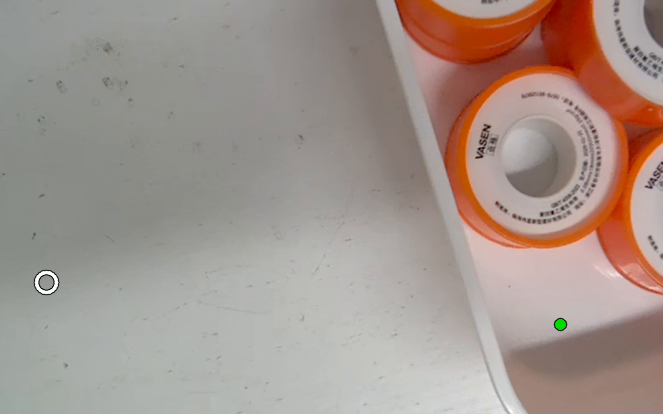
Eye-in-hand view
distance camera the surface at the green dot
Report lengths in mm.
253
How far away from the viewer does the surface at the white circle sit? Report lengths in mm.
265
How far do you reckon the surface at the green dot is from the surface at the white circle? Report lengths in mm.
235
